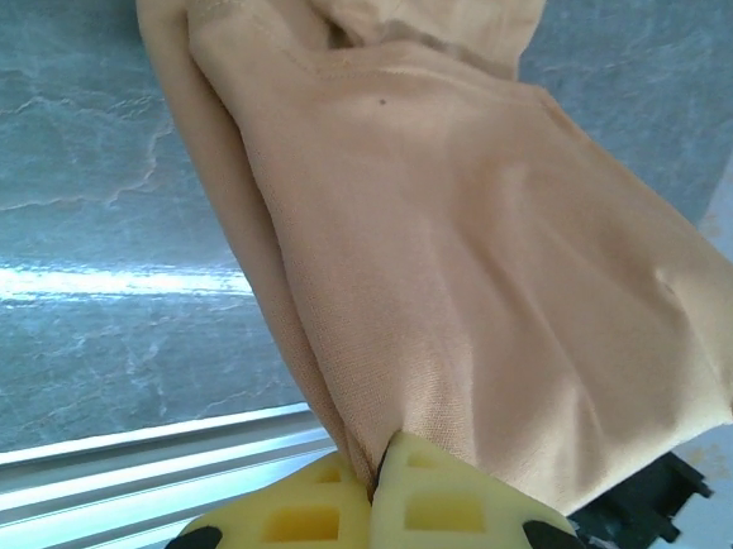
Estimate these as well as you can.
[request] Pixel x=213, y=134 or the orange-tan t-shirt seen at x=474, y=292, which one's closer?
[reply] pixel x=213, y=134
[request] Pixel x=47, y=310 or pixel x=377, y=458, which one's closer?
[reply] pixel x=377, y=458
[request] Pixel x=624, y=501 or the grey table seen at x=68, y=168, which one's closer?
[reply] grey table seen at x=68, y=168
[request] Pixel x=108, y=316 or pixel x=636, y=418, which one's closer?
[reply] pixel x=636, y=418
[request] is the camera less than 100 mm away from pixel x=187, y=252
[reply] No.
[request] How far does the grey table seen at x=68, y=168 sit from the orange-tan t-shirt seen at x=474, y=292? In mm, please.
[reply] 160
